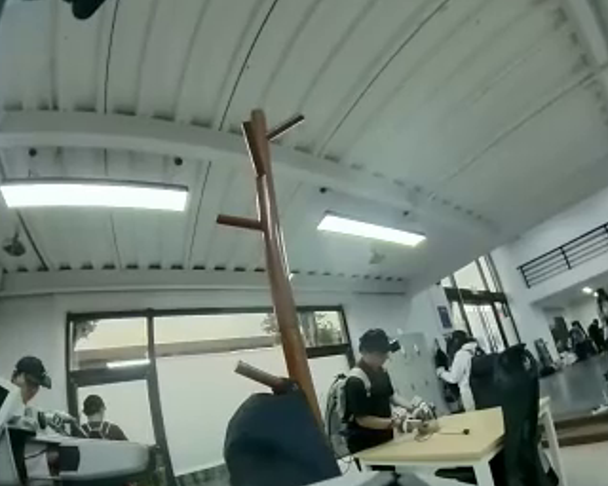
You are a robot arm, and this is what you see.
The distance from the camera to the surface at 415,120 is 204.6 cm.
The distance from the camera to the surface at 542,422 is 113.0 cm.
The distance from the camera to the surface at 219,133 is 199.2 cm.
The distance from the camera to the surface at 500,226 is 328.5 cm.
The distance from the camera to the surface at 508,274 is 474.6 cm.
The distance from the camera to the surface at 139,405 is 273.9 cm.
